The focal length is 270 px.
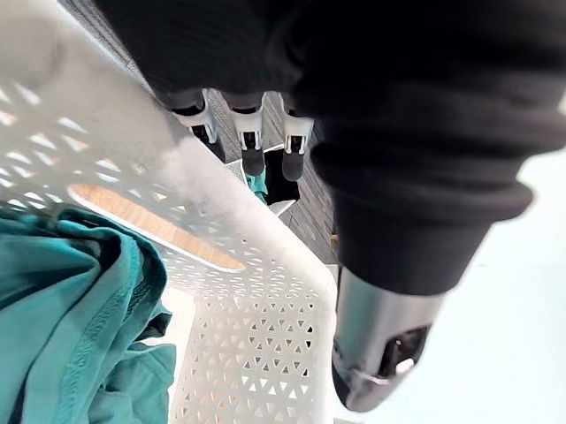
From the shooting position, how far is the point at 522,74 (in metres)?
0.04

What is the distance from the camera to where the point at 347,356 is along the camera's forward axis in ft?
0.28

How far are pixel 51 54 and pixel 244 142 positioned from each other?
83mm

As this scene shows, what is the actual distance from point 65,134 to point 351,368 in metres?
0.12

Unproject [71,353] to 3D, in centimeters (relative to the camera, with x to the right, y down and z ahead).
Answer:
(-9.4, 5.7, 11.4)

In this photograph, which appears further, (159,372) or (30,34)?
(159,372)

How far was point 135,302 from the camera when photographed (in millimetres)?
158

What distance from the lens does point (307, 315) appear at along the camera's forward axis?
231mm

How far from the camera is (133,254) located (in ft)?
0.45

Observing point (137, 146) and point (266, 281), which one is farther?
point (266, 281)

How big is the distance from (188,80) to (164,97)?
0.80 inches

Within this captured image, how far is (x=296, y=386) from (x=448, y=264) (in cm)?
20.9

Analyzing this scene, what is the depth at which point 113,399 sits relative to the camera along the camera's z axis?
0.19 m

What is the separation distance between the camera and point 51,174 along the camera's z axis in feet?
0.31

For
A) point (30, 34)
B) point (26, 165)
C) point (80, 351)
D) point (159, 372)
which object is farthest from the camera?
point (159, 372)

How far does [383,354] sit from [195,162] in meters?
0.09

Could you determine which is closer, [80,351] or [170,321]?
[80,351]

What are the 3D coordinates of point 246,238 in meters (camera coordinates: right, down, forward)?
(-0.026, 0.010, 0.157)

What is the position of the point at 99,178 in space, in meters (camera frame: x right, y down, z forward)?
(-0.070, -0.015, 0.098)

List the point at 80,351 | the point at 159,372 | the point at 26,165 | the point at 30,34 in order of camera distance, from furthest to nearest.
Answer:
the point at 159,372 > the point at 80,351 > the point at 26,165 > the point at 30,34

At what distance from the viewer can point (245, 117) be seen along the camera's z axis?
12.6 cm

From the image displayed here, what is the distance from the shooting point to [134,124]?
0.09 meters

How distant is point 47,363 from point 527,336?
1373 mm
